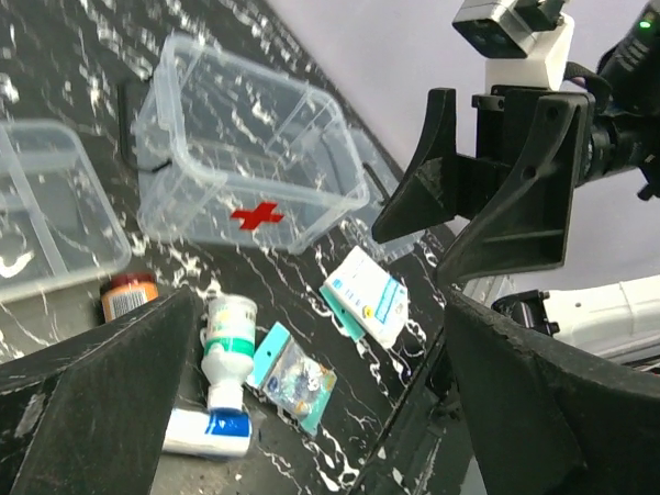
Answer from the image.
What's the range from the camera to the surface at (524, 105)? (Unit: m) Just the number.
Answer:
0.272
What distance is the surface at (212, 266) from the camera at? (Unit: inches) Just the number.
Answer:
17.7
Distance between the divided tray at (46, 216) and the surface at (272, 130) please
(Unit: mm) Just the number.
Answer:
281
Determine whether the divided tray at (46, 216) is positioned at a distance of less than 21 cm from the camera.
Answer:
no
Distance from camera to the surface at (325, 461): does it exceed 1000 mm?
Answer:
no
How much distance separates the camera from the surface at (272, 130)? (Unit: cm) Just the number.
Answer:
54.9
